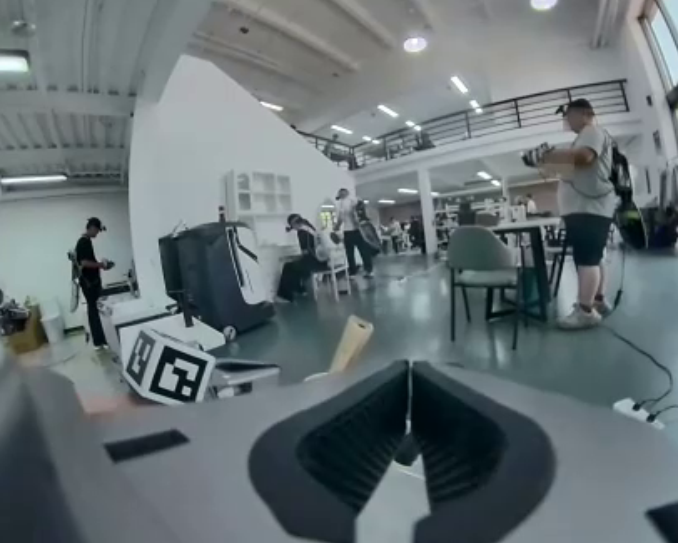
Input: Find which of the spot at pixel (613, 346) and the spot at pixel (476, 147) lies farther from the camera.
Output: the spot at pixel (476, 147)
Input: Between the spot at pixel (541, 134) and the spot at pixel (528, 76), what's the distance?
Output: 172 cm
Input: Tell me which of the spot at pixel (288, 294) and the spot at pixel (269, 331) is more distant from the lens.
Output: the spot at pixel (288, 294)
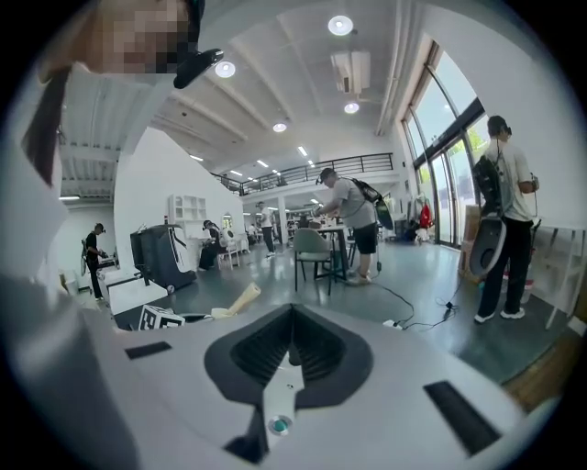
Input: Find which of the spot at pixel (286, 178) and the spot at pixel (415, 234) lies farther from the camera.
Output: the spot at pixel (286, 178)
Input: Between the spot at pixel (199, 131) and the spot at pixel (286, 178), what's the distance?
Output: 490 cm
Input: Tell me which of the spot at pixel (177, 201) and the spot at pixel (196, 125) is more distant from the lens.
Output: the spot at pixel (196, 125)
